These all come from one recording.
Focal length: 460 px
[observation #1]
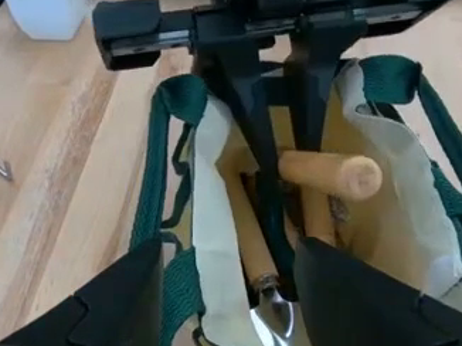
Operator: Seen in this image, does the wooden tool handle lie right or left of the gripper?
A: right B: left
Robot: A
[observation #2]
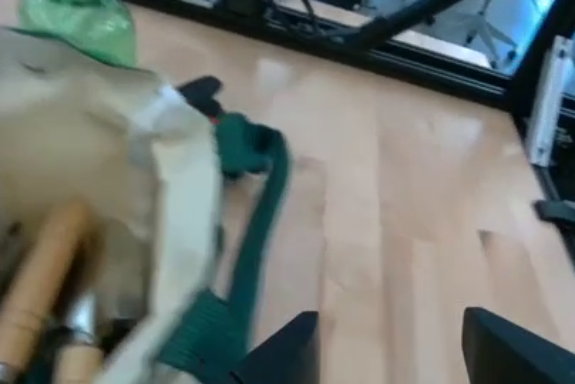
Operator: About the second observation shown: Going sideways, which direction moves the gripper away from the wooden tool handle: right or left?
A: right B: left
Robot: A
